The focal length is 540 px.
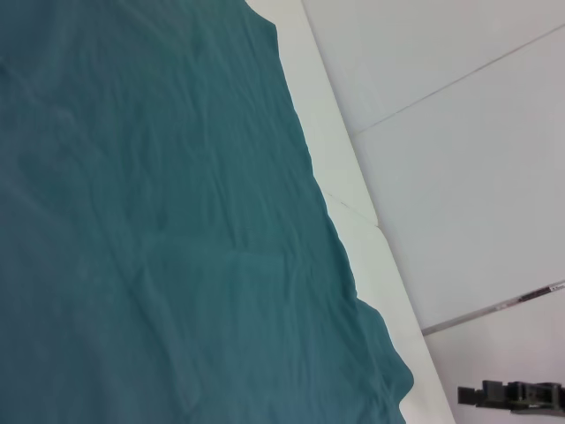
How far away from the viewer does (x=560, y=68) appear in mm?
840

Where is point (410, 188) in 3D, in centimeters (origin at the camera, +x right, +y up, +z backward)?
(22.8, 4.6, -92.3)

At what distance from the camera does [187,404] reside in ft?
1.014

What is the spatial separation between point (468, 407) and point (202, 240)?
0.591m

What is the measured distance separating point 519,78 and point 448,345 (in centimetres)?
43.9

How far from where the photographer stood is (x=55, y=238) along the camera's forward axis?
27.5cm

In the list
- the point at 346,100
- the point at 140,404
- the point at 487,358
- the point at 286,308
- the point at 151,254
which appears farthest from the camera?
the point at 346,100

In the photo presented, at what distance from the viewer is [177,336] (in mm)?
327

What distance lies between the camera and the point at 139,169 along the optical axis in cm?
36.6

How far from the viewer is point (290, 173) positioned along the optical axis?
2.066ft

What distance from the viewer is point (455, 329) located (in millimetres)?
835

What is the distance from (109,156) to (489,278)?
659 mm

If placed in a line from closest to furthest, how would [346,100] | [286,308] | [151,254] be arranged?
1. [151,254]
2. [286,308]
3. [346,100]

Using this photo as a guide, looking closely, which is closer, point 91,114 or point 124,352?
point 124,352

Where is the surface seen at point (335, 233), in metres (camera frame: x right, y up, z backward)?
(0.069, -0.022, -0.639)

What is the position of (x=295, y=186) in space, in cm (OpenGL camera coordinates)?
(2.1, 3.3, -62.5)

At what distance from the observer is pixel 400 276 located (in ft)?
2.917

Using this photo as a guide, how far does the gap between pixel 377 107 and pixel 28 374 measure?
2.805 ft

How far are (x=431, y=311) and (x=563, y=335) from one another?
186 mm

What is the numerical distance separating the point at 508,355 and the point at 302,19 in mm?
708

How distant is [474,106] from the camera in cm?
89.4

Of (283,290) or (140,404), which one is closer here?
(140,404)

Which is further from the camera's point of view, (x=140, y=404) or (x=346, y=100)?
(x=346, y=100)
